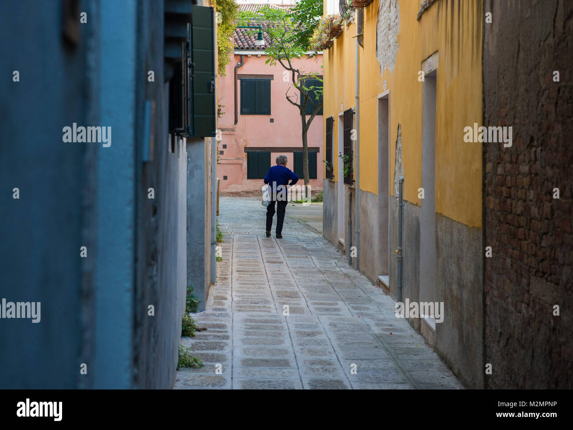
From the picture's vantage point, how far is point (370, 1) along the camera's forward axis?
10.7m

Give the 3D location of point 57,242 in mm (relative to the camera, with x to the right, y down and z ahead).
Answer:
(-811, 97, 2467)

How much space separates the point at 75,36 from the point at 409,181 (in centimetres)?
571

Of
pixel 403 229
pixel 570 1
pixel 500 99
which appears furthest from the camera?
pixel 403 229

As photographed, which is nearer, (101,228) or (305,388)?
(101,228)

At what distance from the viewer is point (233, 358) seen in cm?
603

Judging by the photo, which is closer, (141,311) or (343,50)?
(141,311)

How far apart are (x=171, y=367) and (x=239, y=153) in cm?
2513

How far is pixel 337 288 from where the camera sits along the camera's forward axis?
9.73 metres

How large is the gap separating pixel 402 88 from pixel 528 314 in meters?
4.79

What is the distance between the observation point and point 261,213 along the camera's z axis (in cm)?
2191

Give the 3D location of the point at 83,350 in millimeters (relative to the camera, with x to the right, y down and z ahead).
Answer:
(-777, 520, 2672)

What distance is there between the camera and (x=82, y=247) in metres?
2.69

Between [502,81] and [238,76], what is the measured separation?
25970 mm

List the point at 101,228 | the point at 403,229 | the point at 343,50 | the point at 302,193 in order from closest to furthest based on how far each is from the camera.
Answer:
the point at 101,228 < the point at 403,229 < the point at 343,50 < the point at 302,193

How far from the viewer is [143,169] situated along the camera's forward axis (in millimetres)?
3022

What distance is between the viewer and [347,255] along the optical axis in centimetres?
1230

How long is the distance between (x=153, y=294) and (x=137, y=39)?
1.30 m

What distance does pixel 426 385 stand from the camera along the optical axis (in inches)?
214

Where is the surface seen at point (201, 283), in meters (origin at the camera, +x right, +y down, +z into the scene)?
(-0.97, 0.78, 7.91)

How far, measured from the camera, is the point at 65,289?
2.54 m
